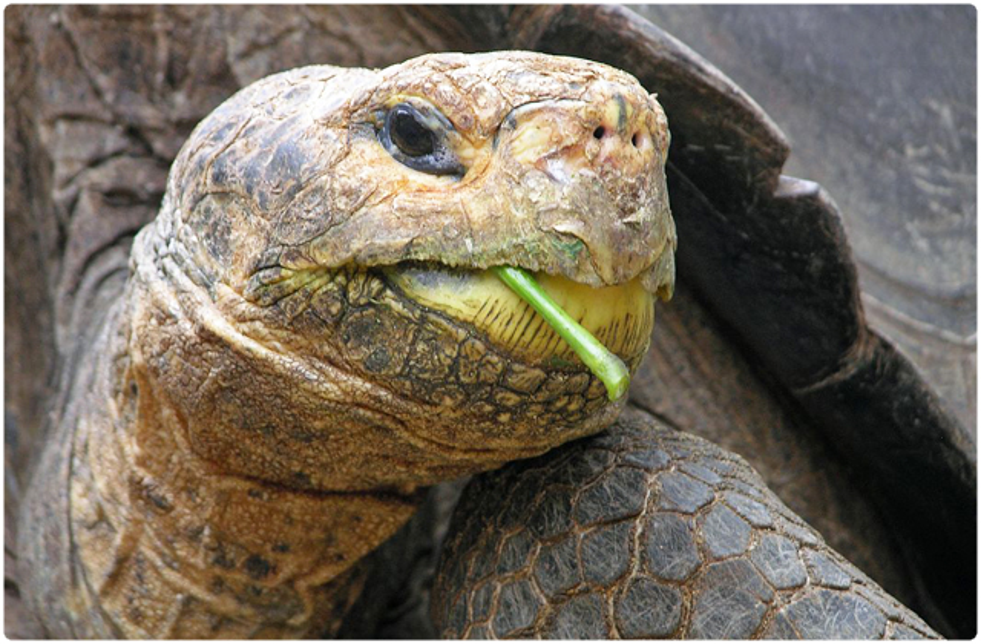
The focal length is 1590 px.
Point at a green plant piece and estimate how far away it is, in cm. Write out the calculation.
Location: (569, 331)
Endpoints: (494, 267), (626, 388)
Size in pixels = √((626 - 494)² + (388 - 267)²) = 179 px
True size ≈ 4.3 cm
Depth = focal length × true size / size in pixels = 1590 × 4.3 / 179 = 38.2 cm
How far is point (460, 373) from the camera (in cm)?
39.1
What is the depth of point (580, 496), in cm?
45.5
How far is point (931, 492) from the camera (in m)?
0.564
